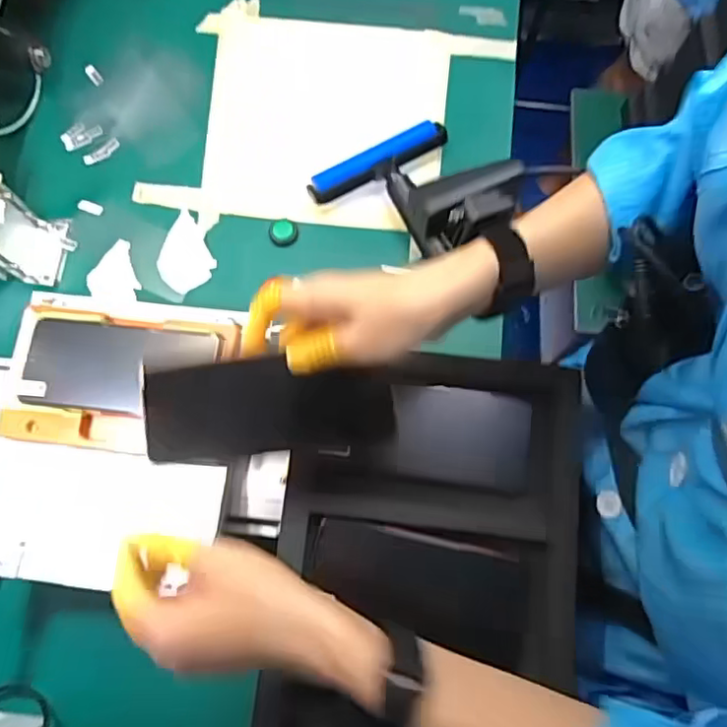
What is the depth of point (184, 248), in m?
0.672
